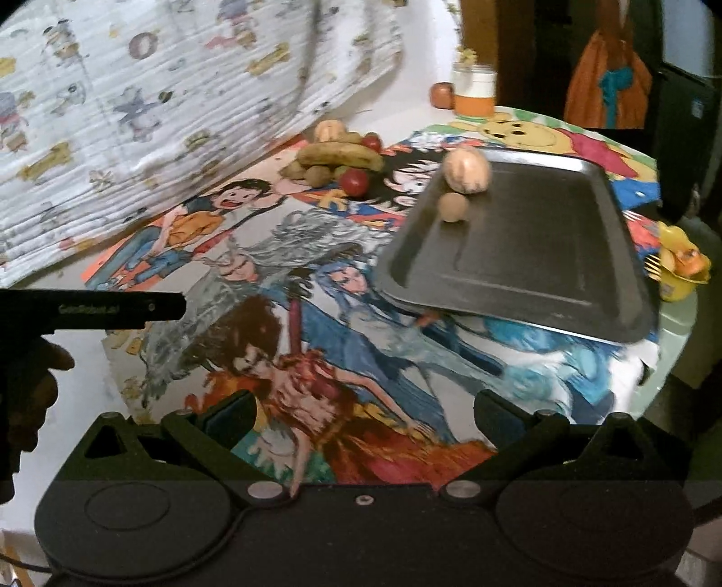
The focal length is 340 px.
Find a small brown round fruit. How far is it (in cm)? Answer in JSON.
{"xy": [452, 204], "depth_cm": 28.2}
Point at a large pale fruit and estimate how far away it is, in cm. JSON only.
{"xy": [467, 170], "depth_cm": 30.4}
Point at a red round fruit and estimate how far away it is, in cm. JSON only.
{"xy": [354, 182], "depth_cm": 33.2}
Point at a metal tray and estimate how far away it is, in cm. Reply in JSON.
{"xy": [542, 251], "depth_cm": 24.9}
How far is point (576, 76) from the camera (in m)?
0.631
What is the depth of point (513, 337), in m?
0.197
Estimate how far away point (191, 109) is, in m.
0.313
